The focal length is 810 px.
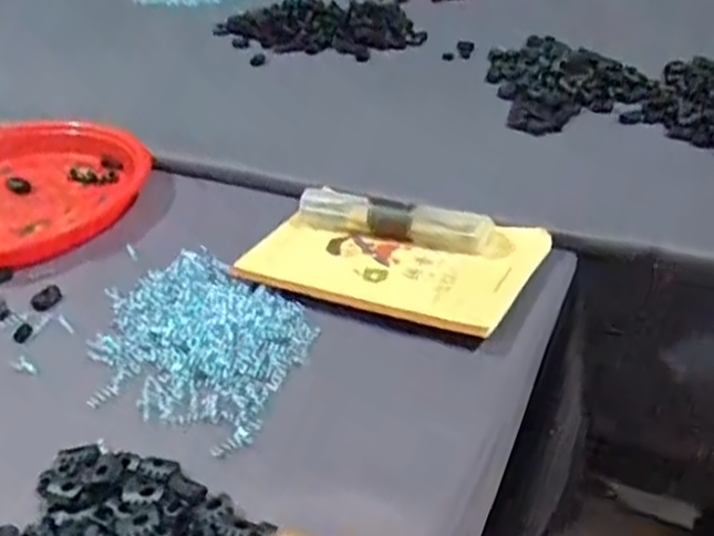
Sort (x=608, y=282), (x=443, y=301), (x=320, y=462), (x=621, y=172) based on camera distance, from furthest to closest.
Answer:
(x=621, y=172)
(x=608, y=282)
(x=443, y=301)
(x=320, y=462)

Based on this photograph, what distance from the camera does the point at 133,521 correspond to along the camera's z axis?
417 millimetres

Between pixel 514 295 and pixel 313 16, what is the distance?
27.27 inches

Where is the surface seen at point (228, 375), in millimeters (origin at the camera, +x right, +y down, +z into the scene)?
(-83, 70, 527)

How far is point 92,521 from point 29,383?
6.33 inches

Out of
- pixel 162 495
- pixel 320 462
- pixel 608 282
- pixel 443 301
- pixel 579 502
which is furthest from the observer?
pixel 579 502

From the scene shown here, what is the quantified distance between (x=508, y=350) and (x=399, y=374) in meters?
0.076

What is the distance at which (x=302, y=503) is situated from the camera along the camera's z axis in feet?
1.640

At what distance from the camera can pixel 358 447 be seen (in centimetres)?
51.4

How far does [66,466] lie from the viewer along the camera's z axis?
464 mm

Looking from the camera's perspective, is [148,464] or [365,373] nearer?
[148,464]

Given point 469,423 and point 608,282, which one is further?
point 608,282

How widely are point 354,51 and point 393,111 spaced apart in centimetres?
9.5

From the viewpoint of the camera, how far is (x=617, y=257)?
62.8cm

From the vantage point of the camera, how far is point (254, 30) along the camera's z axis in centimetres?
114.4

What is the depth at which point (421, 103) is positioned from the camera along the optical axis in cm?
105.4

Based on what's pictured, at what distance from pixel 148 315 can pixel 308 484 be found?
0.179 m

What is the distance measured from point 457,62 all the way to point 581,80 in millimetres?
179

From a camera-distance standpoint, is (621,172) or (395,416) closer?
(395,416)

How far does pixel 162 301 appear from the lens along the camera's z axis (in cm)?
59.7

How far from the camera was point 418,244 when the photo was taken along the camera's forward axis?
2.091ft

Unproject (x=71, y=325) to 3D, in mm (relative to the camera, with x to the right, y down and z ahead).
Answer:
(-208, 42, 601)

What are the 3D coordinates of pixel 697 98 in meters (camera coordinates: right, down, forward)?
(0.352, -0.176, 0.819)
